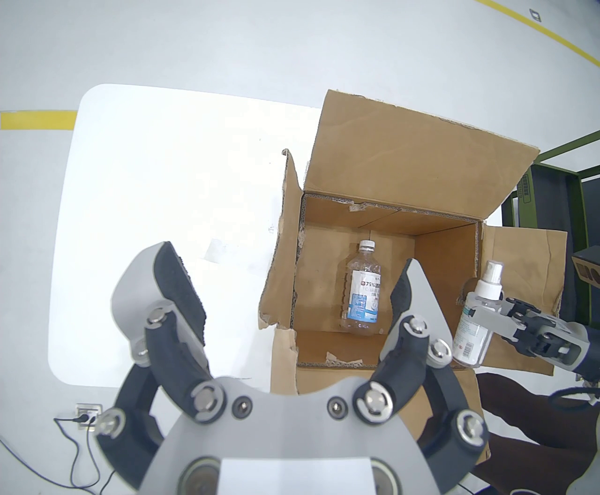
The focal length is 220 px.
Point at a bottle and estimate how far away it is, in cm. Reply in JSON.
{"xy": [363, 272], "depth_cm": 42.0}
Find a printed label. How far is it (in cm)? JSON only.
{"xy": [363, 304], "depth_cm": 40.9}
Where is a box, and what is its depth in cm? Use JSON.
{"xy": [413, 183], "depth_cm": 30.1}
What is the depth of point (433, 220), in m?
0.37
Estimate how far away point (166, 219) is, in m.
0.43
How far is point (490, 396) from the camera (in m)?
0.82
